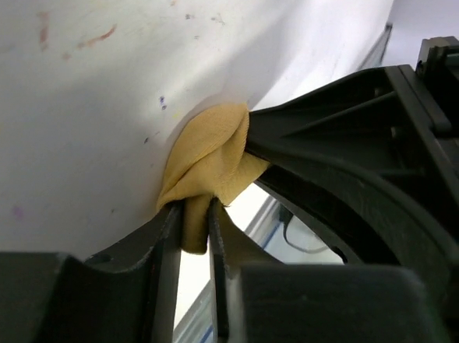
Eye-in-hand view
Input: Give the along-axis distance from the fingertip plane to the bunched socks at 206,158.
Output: 0.005 m.
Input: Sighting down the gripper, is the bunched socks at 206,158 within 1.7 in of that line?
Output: Yes.
